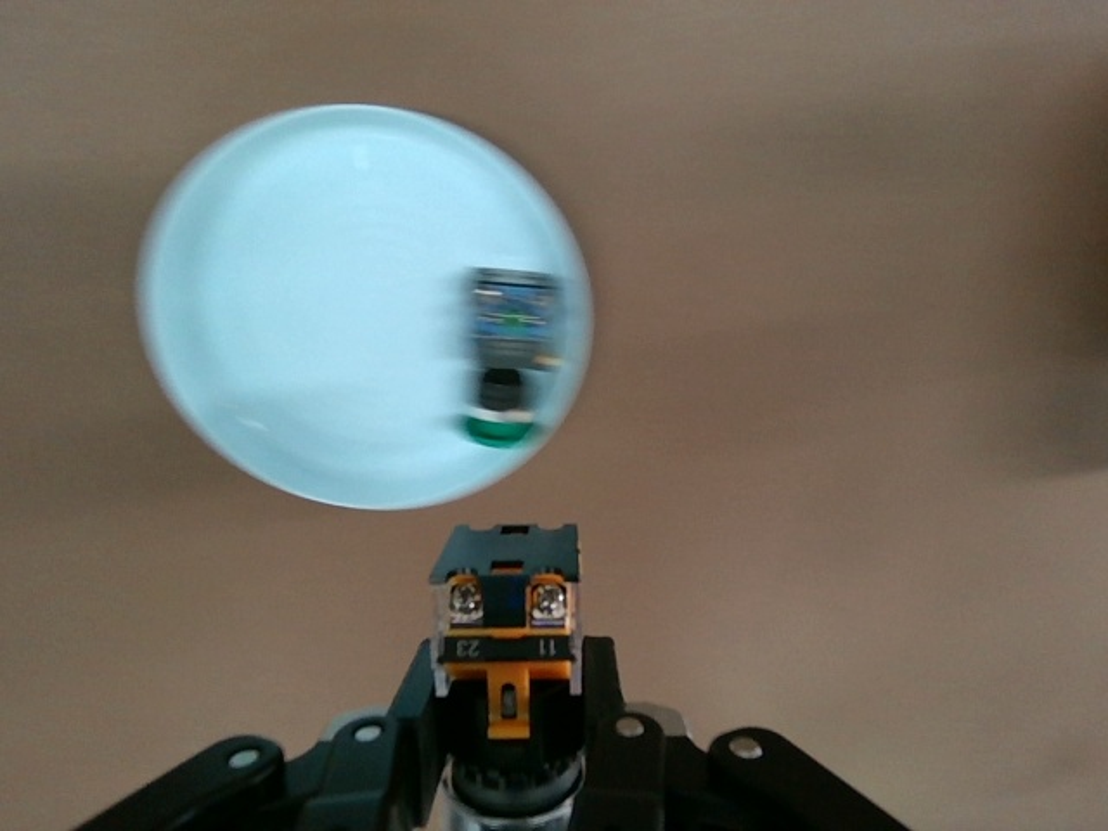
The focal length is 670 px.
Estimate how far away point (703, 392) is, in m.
0.356
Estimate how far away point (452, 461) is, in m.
0.336
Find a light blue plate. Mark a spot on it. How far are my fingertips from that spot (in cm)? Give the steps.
Where the fingertips would meet: pixel (517, 676), depth ≈ 16.4 cm
Light blue plate: pixel (314, 250), depth ≈ 28.7 cm
Ahead = object depth - fingertip depth = 28.7 - 16.4 = 12.3 cm
Right of the fingertips ≈ -9.5 cm
Down from the fingertips ≈ -13.6 cm
Total distance = sqrt(ahead^2 + right^2 + down^2) = sqrt(12.3^2 + (-9.5)^2 + (-13.6)^2) = 20.7 cm
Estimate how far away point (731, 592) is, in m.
0.425
